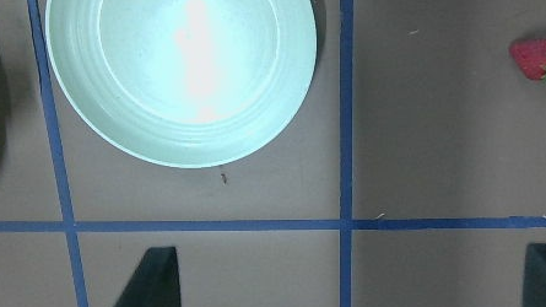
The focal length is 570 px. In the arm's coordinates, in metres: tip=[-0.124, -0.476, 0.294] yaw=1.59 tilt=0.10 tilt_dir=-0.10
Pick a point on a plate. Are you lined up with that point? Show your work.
Plate: pixel (180, 26)
Going straight down, the gripper lands at: (336, 52)
Gap right in the picture ≈ -0.117 m
Gap up in the picture ≈ 0.023 m
Picture right, in the arm's axes = (cos(yaw), sin(yaw)) = (cos(1.59), sin(1.59)) = (-0.019, 1.000)
Picture up, in the arm's axes = (-sin(yaw), cos(yaw)) = (-1.000, -0.019)
Move = gap right × picture right + gap up × picture up = -0.117 × (-0.019, 1.000) + 0.023 × (-1.000, -0.019) = (-0.021, -0.117) m
Goal = tip + move = (-0.124, -0.476) + (-0.021, -0.117) = (-0.145, -0.593) m
Length of the move = √((-0.021)² + (-0.117)²) = 0.119 m
Lined up (within 0.02 m)? 0.119 ≥ 0.02, so no
